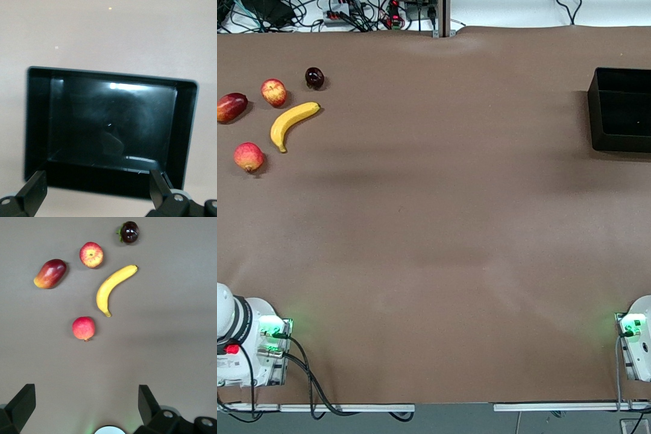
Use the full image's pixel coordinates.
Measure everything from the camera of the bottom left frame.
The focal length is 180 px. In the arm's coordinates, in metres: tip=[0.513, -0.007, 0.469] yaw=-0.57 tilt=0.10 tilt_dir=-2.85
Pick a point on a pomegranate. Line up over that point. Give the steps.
Pomegranate: pixel (83, 328)
Going straight down, the gripper lands at: (103, 323)
Gap right in the picture ≈ -0.063 m
Gap up in the picture ≈ -0.008 m
Picture right, in the arm's axes = (cos(yaw), sin(yaw)) = (cos(-0.57), sin(-0.57)) = (0.842, -0.540)
Picture up, in the arm's axes = (-sin(yaw), cos(yaw)) = (0.540, 0.842)
Move = gap right × picture right + gap up × picture up = -0.063 × (0.842, -0.540) + (-0.008) × (0.540, 0.842) = (-0.057, 0.027) m
Target = tip + move = (0.513, -0.007) + (-0.057, 0.027) = (0.456, 0.020) m
Length of the move = √((-0.057)² + 0.027²) = 0.063 m
Lined up before moving (within 0.02 m)? 0.063 ≥ 0.02, so no
